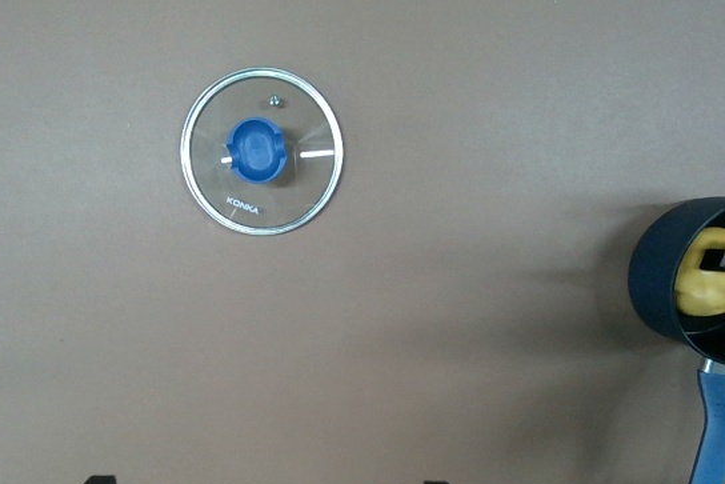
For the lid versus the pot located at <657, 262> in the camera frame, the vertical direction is up.
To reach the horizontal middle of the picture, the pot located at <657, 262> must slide left.
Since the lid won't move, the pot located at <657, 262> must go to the left in the image to meet it.
